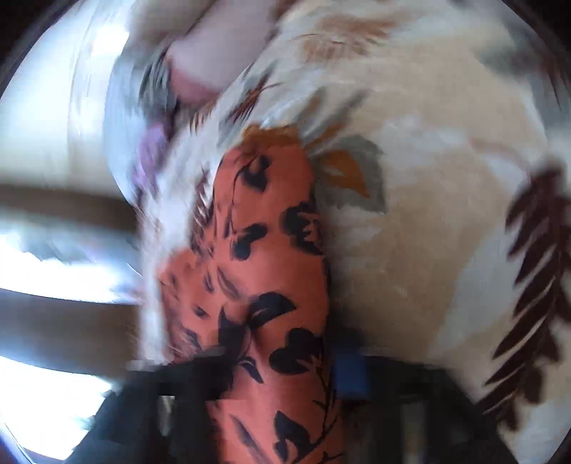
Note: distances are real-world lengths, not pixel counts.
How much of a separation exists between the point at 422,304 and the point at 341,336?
0.122 feet

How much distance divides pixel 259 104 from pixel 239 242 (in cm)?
15.8

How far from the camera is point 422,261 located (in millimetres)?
71

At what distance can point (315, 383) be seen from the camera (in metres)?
0.07

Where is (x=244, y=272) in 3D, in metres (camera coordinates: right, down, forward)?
(-0.019, 0.009, 0.091)

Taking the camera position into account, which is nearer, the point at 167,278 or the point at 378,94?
the point at 378,94

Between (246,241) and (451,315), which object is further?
(246,241)

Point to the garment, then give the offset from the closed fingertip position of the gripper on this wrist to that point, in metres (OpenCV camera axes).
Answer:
[271, 232], offset (-0.008, -0.044, -0.041)

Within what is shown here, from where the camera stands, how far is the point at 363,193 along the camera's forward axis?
0.09m

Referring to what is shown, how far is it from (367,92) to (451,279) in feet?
0.35

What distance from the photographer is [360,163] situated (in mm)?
96

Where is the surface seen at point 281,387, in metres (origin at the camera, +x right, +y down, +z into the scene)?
(-0.003, 0.051, 0.070)

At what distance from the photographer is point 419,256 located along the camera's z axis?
73mm

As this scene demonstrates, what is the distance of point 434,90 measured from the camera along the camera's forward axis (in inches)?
2.65

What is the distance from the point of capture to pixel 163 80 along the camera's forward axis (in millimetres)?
348

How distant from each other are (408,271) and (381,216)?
1.02 inches

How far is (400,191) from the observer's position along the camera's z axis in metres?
0.08

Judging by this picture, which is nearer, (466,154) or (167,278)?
(466,154)
